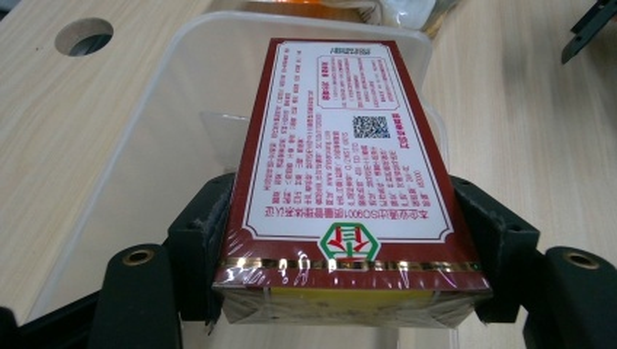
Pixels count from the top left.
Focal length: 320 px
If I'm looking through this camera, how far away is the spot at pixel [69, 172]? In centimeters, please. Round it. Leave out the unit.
22
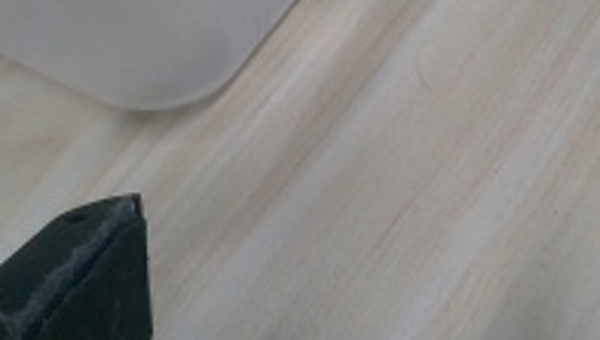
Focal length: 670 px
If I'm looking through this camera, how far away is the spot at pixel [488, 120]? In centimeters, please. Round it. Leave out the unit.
16
